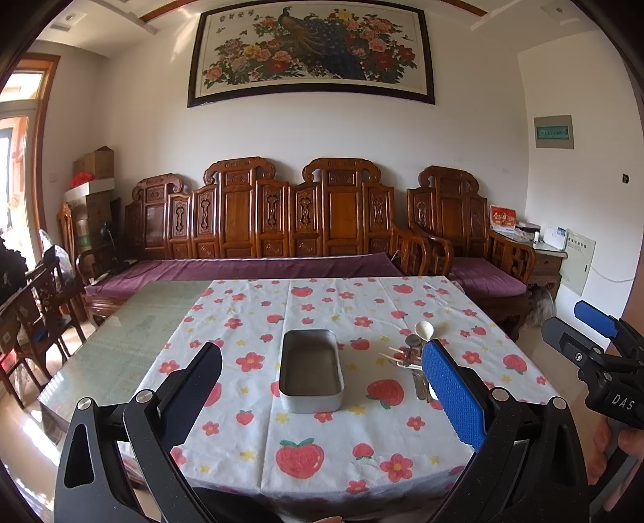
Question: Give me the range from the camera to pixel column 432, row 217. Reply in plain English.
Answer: The scene depth at pixel column 432, row 217 is 1.59 metres.

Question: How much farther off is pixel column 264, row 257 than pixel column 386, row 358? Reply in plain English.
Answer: From the viewpoint, pixel column 264, row 257 is farther than pixel column 386, row 358 by approximately 1.03 metres.

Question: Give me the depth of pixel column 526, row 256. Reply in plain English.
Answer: The camera's distance to pixel column 526, row 256 comes out to 1.19 metres.

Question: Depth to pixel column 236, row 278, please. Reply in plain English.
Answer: The camera is separated from pixel column 236, row 278 by 1.27 metres.

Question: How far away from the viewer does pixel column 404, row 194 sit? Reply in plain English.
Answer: Relative to the camera, pixel column 404, row 194 sits at a depth of 1.62 metres.

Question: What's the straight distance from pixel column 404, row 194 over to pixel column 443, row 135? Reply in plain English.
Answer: The Euclidean distance from pixel column 404, row 194 to pixel column 443, row 135 measures 0.57 metres.

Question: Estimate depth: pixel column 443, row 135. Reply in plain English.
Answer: The distance from the camera to pixel column 443, row 135 is 1.45 metres.

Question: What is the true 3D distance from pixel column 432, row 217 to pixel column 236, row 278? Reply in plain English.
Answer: A straight line from pixel column 432, row 217 to pixel column 236, row 278 would be 1.34 metres long.

